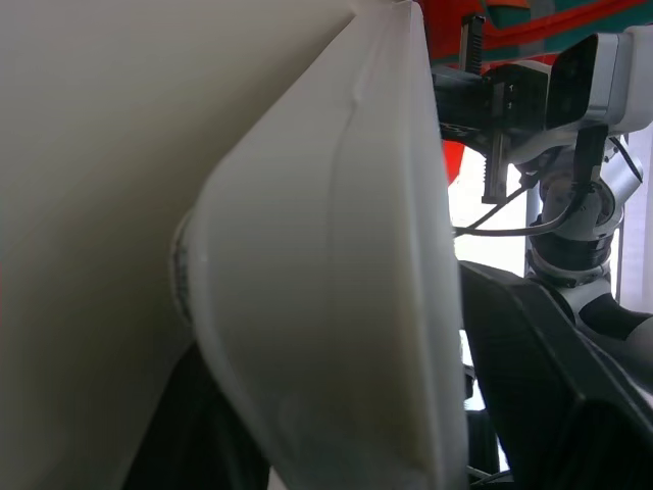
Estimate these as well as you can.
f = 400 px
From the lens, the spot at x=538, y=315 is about 7 centimeters away.
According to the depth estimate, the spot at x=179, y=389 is 6 centimeters from the camera.
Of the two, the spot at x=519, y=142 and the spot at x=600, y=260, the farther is the spot at x=600, y=260.
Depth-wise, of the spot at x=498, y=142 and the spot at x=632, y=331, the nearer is the spot at x=498, y=142.
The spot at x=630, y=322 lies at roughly 32 centimeters from the camera.
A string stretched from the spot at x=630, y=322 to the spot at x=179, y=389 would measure 37 centimeters.
